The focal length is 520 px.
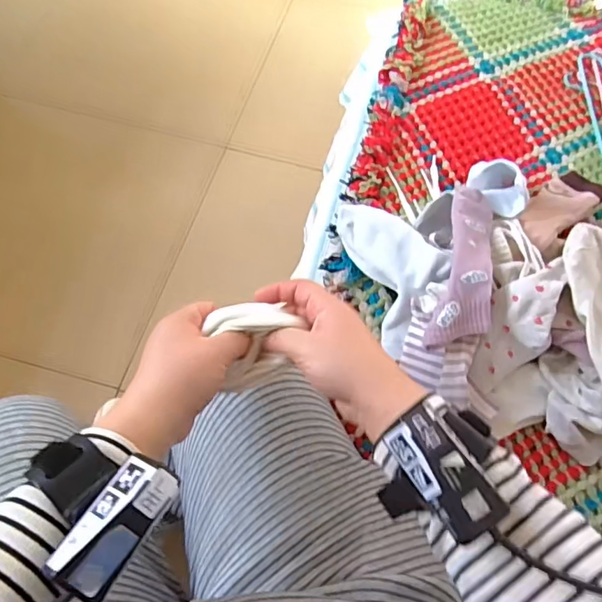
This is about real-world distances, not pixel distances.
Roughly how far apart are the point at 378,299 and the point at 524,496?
307 mm

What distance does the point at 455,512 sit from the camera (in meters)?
0.261

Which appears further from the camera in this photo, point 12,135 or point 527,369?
point 12,135

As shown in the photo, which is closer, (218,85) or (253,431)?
(253,431)

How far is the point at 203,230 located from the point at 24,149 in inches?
19.05

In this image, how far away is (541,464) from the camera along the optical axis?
0.502 metres

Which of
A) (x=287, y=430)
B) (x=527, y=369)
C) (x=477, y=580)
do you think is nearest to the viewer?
(x=477, y=580)

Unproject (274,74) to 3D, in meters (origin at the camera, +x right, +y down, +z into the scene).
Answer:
(-0.066, -0.557, 1.266)

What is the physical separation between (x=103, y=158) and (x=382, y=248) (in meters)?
0.886

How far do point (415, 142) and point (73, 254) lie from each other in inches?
31.01

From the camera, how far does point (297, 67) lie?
125.9cm

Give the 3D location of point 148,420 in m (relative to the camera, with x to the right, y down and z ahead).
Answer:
(-0.095, 0.074, 0.320)

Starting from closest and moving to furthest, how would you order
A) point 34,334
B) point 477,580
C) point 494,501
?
point 494,501 → point 477,580 → point 34,334

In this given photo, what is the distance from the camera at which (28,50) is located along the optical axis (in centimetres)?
128.3

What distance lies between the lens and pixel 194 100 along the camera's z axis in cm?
126.8

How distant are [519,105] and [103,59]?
106.5 centimetres

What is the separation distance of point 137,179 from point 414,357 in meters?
0.884

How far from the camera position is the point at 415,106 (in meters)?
0.684

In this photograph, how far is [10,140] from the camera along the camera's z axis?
116.8 centimetres

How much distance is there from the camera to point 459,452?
267mm

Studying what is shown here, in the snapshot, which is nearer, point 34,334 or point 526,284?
point 526,284

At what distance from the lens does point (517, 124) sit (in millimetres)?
680

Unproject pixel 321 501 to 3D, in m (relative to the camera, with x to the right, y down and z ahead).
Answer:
(0.017, 0.164, 0.422)
